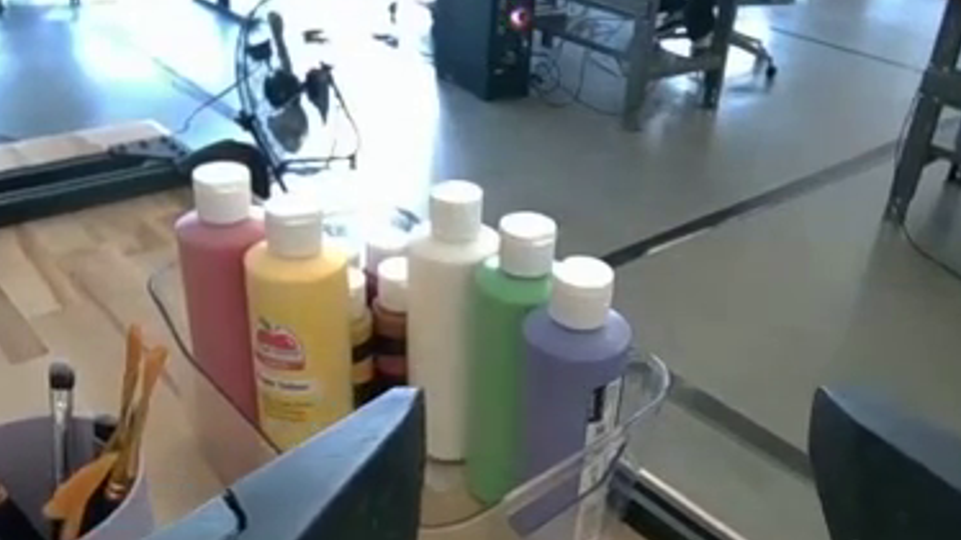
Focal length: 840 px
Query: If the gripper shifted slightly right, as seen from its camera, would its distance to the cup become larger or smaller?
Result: larger
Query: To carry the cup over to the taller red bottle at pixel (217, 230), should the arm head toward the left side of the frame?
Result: no
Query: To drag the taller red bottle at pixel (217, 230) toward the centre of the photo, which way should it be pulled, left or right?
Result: right
